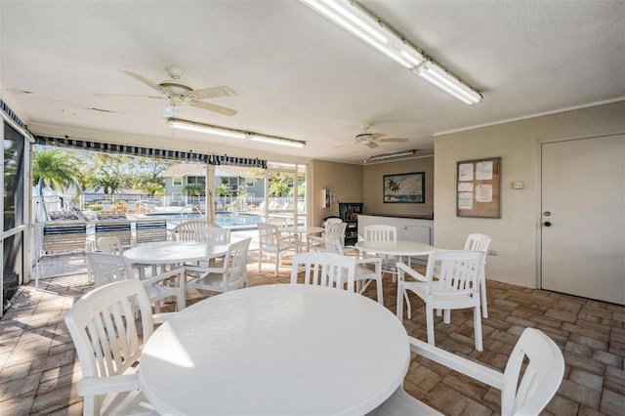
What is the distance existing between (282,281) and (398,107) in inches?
118

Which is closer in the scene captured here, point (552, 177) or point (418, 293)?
point (418, 293)

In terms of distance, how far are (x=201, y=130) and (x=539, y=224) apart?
5037 millimetres

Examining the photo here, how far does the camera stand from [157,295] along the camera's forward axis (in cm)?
233

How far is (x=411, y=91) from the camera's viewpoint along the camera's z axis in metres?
2.93

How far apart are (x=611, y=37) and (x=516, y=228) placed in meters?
2.61

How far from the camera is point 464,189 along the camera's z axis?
4445 millimetres

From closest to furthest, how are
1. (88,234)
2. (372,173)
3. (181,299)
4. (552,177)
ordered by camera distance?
(181,299), (552,177), (88,234), (372,173)

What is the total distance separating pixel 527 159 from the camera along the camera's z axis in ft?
12.6

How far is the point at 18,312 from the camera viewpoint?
3.01 metres

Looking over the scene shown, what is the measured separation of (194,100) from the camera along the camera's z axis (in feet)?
8.44

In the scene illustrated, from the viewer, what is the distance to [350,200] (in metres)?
8.21

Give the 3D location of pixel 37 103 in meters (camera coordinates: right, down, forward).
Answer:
(-3.33, -1.27, 3.26)

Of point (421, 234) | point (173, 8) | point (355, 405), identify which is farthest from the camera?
point (421, 234)

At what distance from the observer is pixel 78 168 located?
15.9 ft

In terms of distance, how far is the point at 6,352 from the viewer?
225cm

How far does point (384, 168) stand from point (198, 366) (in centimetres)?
773

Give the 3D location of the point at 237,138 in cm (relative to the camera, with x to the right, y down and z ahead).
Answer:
(-134, -125, 480)

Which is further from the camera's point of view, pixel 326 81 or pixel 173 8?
pixel 326 81

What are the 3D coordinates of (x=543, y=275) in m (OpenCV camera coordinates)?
(3.24, 0.95, 3.77)

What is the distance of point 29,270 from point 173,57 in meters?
4.27

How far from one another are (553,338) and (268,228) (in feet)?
12.6
